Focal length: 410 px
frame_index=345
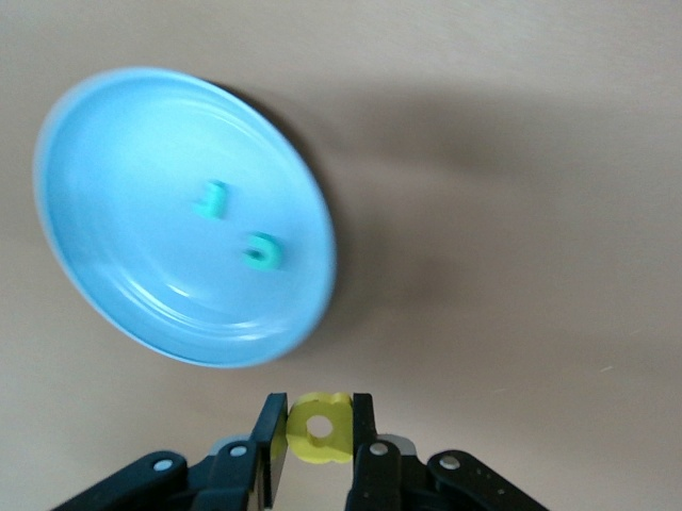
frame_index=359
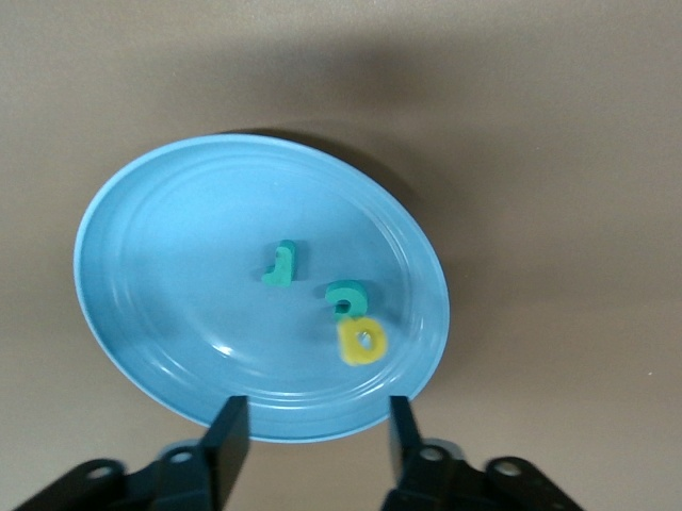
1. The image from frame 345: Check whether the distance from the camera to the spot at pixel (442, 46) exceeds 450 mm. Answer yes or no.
no
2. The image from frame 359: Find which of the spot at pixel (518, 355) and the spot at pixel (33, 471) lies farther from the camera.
My answer is the spot at pixel (33, 471).
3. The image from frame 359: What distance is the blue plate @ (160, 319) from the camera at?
It's roughly 245 mm from the lens.
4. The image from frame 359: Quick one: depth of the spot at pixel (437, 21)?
Its depth is about 167 mm.
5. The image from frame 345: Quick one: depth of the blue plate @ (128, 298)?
It's roughly 303 mm from the lens.
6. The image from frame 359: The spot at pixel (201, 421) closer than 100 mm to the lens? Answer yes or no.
no
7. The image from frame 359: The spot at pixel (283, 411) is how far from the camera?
Roughly 268 mm.
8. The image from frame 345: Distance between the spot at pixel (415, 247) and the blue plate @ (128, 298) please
212 mm
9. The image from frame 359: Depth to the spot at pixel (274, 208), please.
The spot at pixel (274, 208) sits about 208 mm away.
